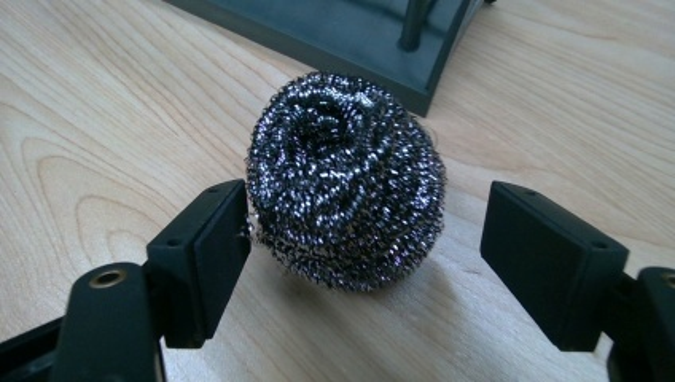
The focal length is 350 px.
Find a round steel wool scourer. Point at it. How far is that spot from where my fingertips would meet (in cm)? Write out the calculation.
Where the fingertips would meet: pixel (364, 210), depth ~ 11.2 cm
Round steel wool scourer: pixel (346, 171), depth ~ 7.7 cm
Ahead = object depth - fingertip depth = 7.7 - 11.2 = -3.5 cm
Right of the fingertips ~ -0.7 cm
Down from the fingertips ~ -1.1 cm
Total distance = sqrt(ahead**2 + right**2 + down**2) = sqrt((-3.5)**2 + (-0.7)**2 + (-1.1)**2) = 3.7 cm
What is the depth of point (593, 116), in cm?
15.2
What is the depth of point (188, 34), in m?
0.178
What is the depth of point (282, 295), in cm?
11.8
